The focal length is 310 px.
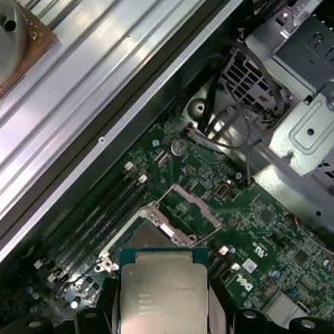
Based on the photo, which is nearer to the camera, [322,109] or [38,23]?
[322,109]

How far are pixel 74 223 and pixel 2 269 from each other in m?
0.084

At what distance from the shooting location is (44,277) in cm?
32.2

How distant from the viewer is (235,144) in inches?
14.42

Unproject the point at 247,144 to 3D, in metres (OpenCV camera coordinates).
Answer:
(0.095, -0.026, 0.368)

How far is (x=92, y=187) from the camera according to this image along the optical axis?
0.336m

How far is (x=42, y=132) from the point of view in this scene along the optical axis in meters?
0.363

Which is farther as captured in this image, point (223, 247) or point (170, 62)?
point (223, 247)

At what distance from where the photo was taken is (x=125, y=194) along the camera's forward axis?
1.110ft

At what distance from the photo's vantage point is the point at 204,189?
0.347 m

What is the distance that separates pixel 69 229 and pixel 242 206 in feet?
0.640

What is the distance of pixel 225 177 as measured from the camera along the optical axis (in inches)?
13.77

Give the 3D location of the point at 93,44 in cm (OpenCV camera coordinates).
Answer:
(-9.3, -15.4, 37.7)

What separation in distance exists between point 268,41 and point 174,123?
0.417 ft

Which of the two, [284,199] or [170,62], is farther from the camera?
[284,199]

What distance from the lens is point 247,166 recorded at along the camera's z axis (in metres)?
0.304

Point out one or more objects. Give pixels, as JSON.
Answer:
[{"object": "cpu cover", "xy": [192, 208]}]

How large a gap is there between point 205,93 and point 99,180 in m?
0.164
